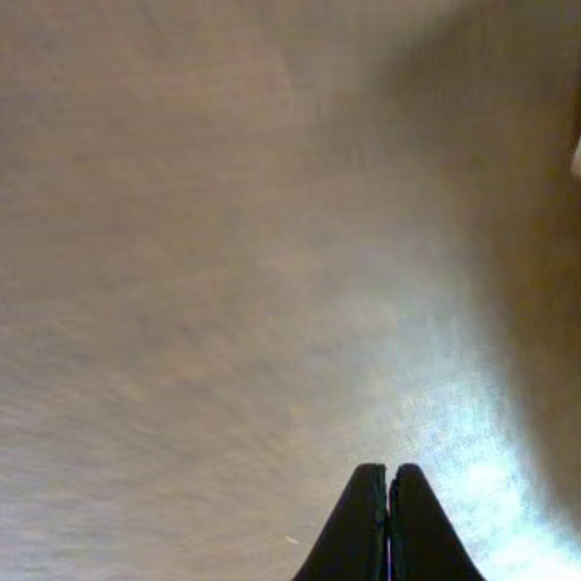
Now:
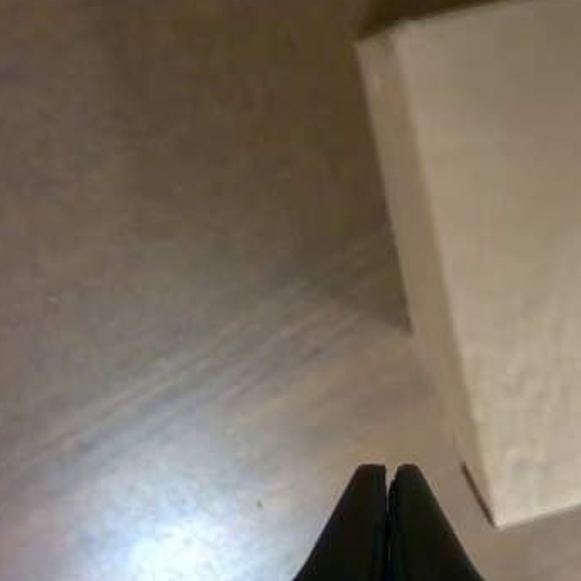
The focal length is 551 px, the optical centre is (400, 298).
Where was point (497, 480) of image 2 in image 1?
out of view
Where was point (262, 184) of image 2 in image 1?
[543, 428]
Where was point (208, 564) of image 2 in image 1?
out of view
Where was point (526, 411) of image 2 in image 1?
out of view
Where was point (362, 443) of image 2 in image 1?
out of view
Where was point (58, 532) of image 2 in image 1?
out of view
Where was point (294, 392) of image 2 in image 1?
out of view
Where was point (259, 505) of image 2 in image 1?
out of view
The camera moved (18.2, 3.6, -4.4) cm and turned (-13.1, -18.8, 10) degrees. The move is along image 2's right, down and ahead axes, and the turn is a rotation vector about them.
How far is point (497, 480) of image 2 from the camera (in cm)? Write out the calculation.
In image 1: out of view, so can't triangulate
Depth ~ 15.4 cm
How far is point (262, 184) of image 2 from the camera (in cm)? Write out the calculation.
In image 1: (543, 428)
Lens distortion: small
Without the rotation = (543, 428) rotated by (13.1, 18.8, -10) degrees = (769, 262)
Disparity in x = 769 - 262 = 507 px
Pixels from centre = 769 - 400 = 369 px
Depth = (focal length * move right - pixels from centre * move ahead) / disparity = (551 * 18.2 - 369 * (-4.4)) / 507 = (10028.2 - (-1623.6)) / 507 = 11651.8 / 507 = 23.0 cm
